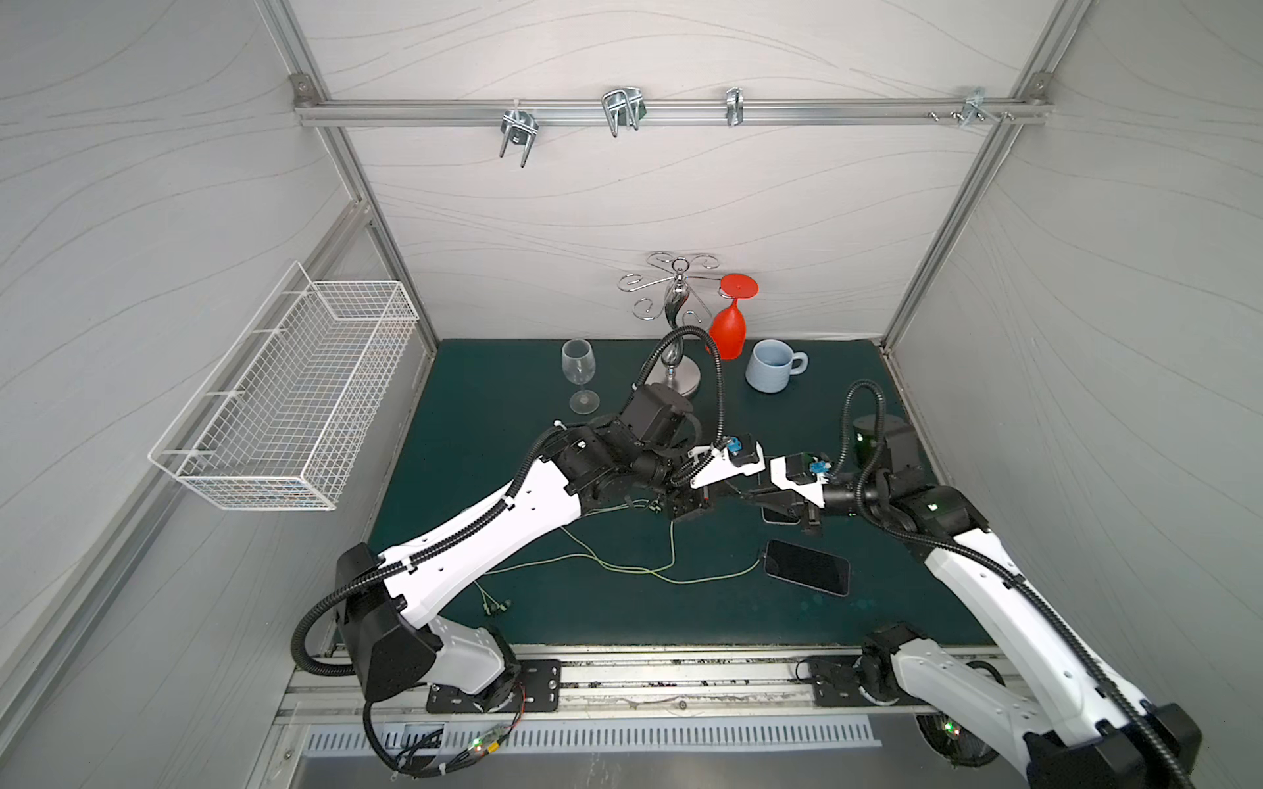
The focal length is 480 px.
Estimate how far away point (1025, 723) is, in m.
0.480
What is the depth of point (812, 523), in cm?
61.1
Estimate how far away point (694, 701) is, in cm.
74.2
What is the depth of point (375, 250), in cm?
101.7
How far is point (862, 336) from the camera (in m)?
1.253
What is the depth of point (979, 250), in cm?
95.7
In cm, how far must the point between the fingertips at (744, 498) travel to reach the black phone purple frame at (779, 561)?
27.5
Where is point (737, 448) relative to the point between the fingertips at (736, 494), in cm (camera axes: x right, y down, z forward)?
-2.1, -7.9, -11.3
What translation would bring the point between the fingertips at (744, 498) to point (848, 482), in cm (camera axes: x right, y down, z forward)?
12.1, -3.6, -6.7
